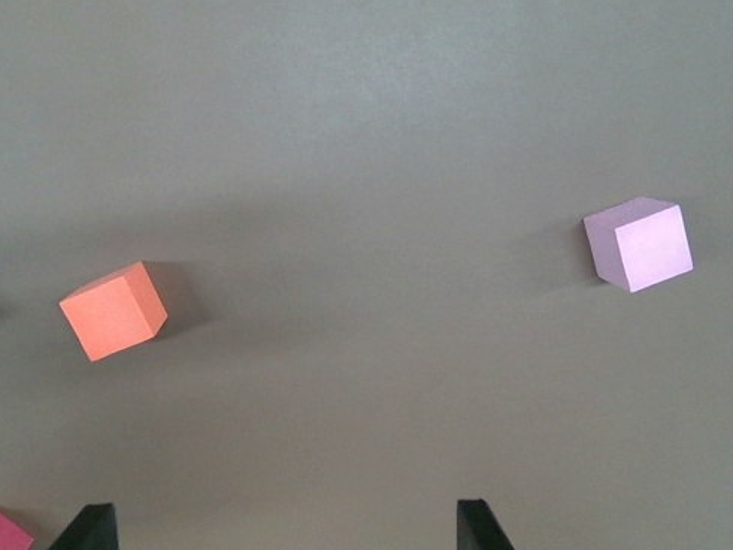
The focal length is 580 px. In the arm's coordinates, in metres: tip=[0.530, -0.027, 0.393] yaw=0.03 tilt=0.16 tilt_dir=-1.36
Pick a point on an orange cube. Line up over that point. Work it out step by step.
Orange cube: pixel (117, 311)
Spot straight below the gripper: (299, 248)
Offset right in the image: about -0.155 m
Offset up in the image: about -0.040 m
Image right, in the arm's axes = (cos(yaw), sin(yaw)) = (cos(0.03), sin(0.03)) = (1.000, 0.030)
Image up, in the arm's axes = (-sin(yaw), cos(yaw)) = (-0.030, 1.000)
Move = offset right * image right + offset up * image up = -0.155 * (1.000, 0.030) + (-0.040) * (-0.030, 1.000) = (-0.154, -0.045) m
Goal = tip + move = (0.530, -0.027) + (-0.154, -0.045) = (0.376, -0.072) m
Length of the move = sqrt((-0.154)^2 + (-0.045)^2) = 0.160 m
Lined up to begin with (within 0.02 m)? 0.160 >= 0.02, so no
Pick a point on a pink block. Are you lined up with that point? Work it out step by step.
Pink block: pixel (638, 236)
Spot straight below the gripper: (299, 248)
Offset right in the image: about 0.292 m
Offset up in the image: about 0.017 m
Image right, in the arm's axes = (cos(yaw), sin(yaw)) = (cos(0.03), sin(0.03)) = (1.000, 0.030)
Image up, in the arm's axes = (-sin(yaw), cos(yaw)) = (-0.030, 1.000)
Move = offset right * image right + offset up * image up = 0.292 * (1.000, 0.030) + 0.017 * (-0.030, 1.000) = (0.291, 0.026) m
Goal = tip + move = (0.530, -0.027) + (0.291, 0.026) = (0.821, -0.001) m
Length of the move = sqrt(0.291^2 + 0.026^2) = 0.292 m
Lined up (within 0.02 m)? 0.292 >= 0.02, so no
